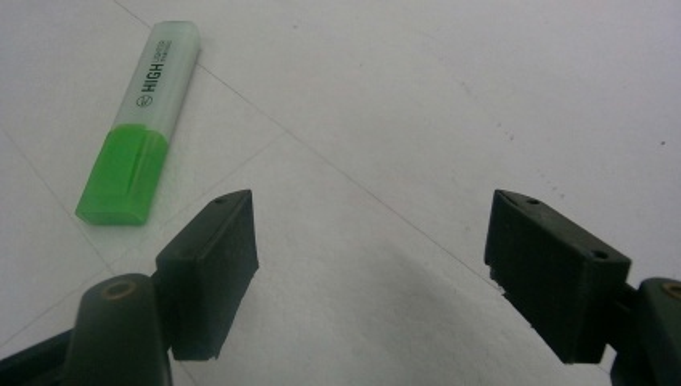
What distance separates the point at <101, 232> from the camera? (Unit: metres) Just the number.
0.139
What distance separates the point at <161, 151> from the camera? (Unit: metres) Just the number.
0.152
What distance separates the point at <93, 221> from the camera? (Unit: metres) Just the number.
0.136
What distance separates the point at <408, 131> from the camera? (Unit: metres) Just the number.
0.170
